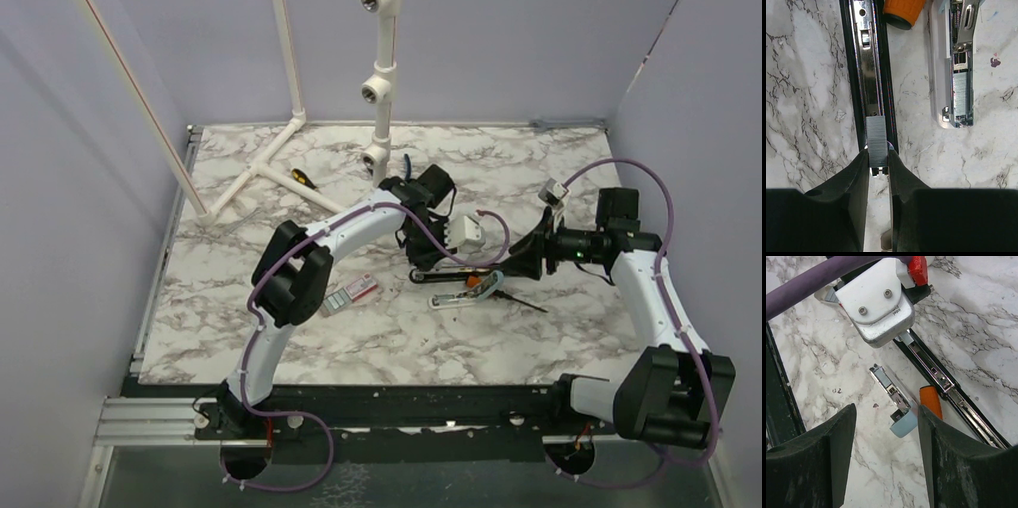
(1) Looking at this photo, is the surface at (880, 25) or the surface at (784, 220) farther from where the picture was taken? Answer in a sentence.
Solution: I'd go with the surface at (880, 25).
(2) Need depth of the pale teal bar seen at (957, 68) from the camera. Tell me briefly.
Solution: 15 cm, roughly.
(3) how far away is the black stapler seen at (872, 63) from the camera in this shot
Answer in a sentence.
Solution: It's roughly 14 cm from the lens.
